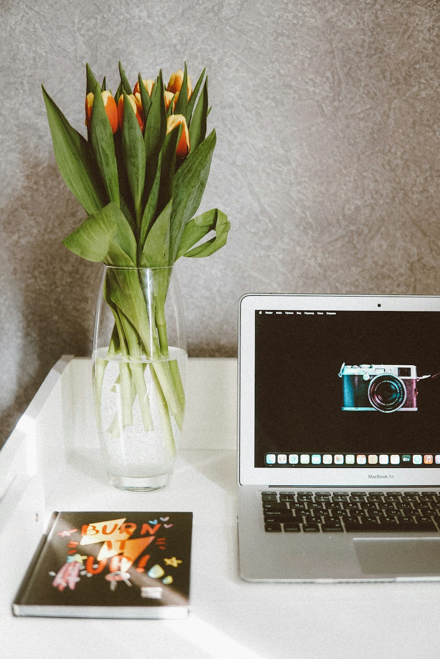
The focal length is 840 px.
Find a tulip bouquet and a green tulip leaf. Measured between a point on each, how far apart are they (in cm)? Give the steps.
Tulip bouquet: at (141, 215), depth ~ 97.0 cm
Green tulip leaf: at (134, 157), depth ~ 94.0 cm
Gap across the image ~ 6.1 cm
Depth gap = 97.0 - 94.0 = 3.0 cm
Distance = sqrt(gap across the image**2 + depth gap**2) = sqrt(6.1**2 + 3.0**2) = 6.8 cm
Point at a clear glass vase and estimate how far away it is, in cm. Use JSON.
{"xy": [140, 374], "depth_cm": 99.8}
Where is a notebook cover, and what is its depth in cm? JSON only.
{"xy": [110, 566], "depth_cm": 86.9}
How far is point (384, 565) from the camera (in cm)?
88.3
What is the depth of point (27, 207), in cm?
120.0
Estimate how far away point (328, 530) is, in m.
0.932
